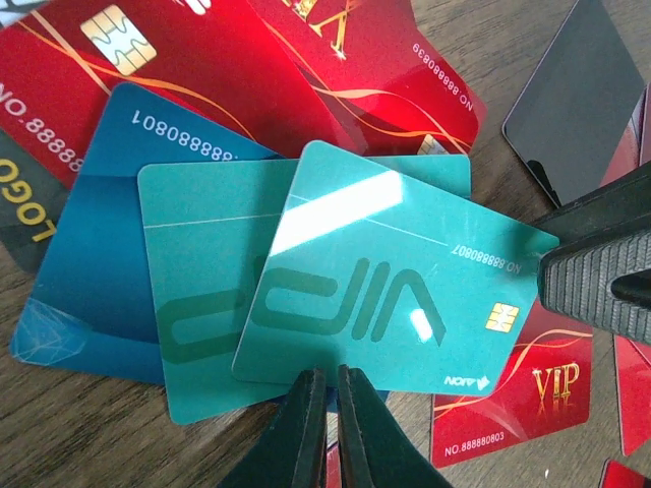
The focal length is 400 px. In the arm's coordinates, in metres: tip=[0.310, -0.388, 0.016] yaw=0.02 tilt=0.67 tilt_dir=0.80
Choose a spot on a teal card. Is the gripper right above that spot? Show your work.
Teal card: pixel (394, 279)
Where the gripper would land: (331, 392)
Offset right in the image ≈ 0.014 m
Offset up in the image ≈ 0.028 m
Image right, in the arm's axes = (cos(yaw), sin(yaw)) = (cos(0.02), sin(0.02)) = (1.000, 0.020)
Image up, in the arm's axes = (-sin(yaw), cos(yaw)) = (-0.020, 1.000)
Move = offset right · image right + offset up · image up = 0.014 · (1.000, 0.020) + 0.028 · (-0.020, 1.000) = (0.013, 0.028) m
New position = tip + move = (0.310, -0.388) + (0.013, 0.028) = (0.323, -0.360) m
Length of the move = √(0.013² + 0.028²) = 0.031 m
Lined up (within 0.02 m)? 0.031 ≥ 0.02, so no
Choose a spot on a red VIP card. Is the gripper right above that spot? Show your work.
Red VIP card: pixel (392, 90)
Where the gripper would land: (331, 392)
Offset right in the image ≈ 0.021 m
Offset up in the image ≈ 0.078 m
Image right, in the arm's axes = (cos(yaw), sin(yaw)) = (cos(0.02), sin(0.02)) = (1.000, 0.020)
Image up, in the arm's axes = (-sin(yaw), cos(yaw)) = (-0.020, 1.000)
Move = offset right · image right + offset up · image up = 0.021 · (1.000, 0.020) + 0.078 · (-0.020, 1.000) = (0.019, 0.078) m
New position = tip + move = (0.310, -0.388) + (0.019, 0.078) = (0.329, -0.310) m
Length of the move = √(0.019² + 0.078²) = 0.080 m
Lined up (within 0.02 m)? 0.080 ≥ 0.02, so no
